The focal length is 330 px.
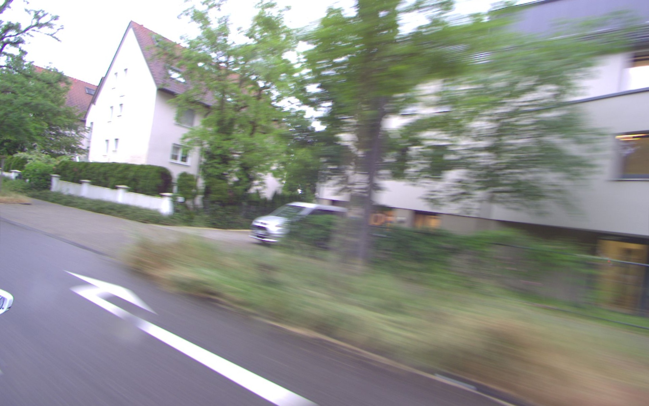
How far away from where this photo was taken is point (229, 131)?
1873 cm

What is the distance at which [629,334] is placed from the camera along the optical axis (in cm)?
607

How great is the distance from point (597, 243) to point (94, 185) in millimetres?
23264

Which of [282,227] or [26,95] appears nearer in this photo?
[282,227]

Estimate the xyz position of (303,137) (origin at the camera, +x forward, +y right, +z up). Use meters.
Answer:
(10.38, -0.70, 2.22)

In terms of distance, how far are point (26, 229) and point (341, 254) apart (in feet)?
30.4

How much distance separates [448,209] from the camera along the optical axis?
14.2 m

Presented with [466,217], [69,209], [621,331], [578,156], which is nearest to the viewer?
[621,331]

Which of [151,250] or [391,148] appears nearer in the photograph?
[151,250]

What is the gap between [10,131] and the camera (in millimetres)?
15385

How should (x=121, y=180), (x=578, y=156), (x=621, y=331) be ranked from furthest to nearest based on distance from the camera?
(x=121, y=180) > (x=578, y=156) > (x=621, y=331)

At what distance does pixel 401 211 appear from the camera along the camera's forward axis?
1551cm

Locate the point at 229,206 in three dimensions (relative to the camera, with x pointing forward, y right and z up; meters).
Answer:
(17.69, -5.14, 0.27)

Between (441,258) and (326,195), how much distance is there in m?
10.8

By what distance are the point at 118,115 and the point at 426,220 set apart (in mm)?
25024

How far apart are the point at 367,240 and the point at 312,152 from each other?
517 centimetres

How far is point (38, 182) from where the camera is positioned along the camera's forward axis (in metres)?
20.5

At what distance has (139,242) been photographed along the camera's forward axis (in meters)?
6.71

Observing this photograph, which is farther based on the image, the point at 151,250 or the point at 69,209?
the point at 69,209

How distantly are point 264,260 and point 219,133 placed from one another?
13.7 m

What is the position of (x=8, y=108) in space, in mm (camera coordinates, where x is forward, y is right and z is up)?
(14937, -14213, 4453)

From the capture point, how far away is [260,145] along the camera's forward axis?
17.0 metres

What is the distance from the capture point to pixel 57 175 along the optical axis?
20863 millimetres
